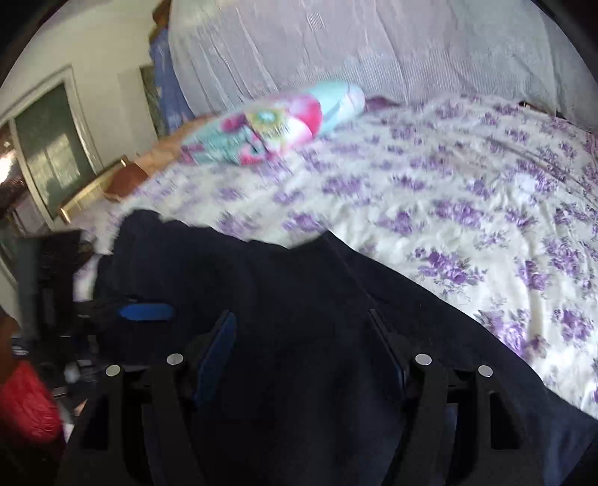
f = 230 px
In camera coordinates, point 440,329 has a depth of 12.0 cm.
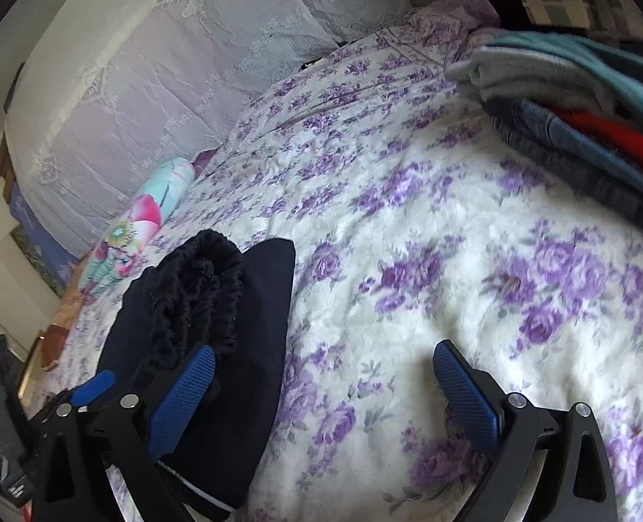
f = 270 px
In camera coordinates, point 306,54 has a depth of 55.0 cm.
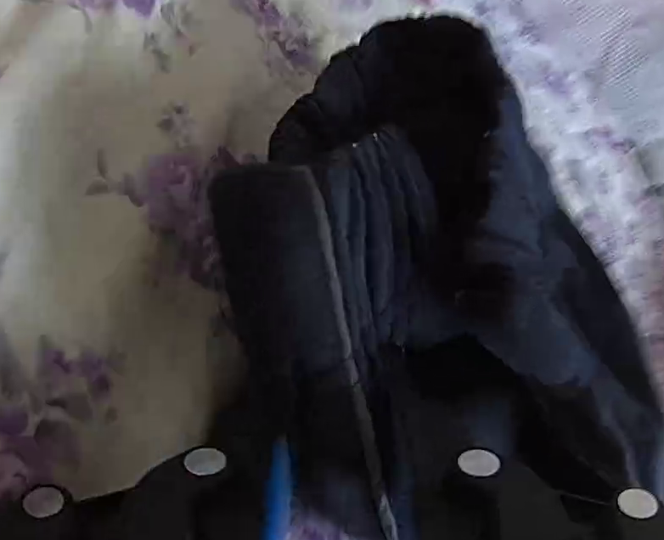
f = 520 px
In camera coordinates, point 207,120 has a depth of 13.2 cm.
